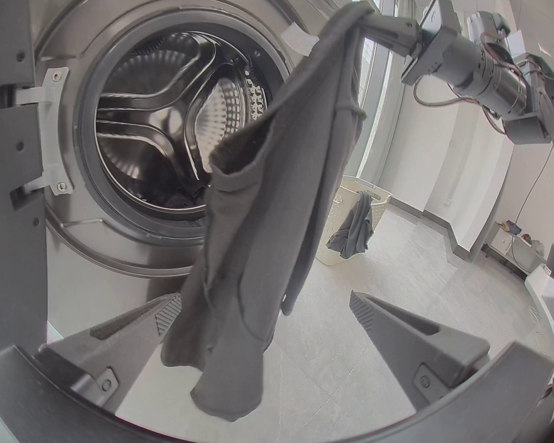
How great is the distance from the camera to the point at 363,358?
0.44m

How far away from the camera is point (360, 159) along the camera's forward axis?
1.88 m

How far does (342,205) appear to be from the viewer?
66.7cm

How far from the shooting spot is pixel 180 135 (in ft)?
1.32

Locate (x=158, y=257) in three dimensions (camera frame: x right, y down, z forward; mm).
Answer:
(-178, 58, 243)

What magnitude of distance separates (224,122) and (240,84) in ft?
0.42

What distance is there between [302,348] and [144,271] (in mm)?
439

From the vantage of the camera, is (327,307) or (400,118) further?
(400,118)

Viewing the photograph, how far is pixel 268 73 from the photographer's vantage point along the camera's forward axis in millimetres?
231

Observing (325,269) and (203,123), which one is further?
(325,269)

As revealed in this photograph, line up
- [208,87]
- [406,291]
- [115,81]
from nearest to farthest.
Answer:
[115,81] → [208,87] → [406,291]

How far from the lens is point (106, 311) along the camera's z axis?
20.6 cm

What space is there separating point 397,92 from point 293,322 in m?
2.36

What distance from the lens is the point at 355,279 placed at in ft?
2.48

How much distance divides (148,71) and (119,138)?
0.584 feet

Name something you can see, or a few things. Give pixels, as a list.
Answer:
- garment (262, 216)

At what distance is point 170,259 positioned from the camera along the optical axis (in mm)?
261

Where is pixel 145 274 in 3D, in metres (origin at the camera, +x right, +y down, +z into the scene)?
(-0.198, 0.085, 0.233)
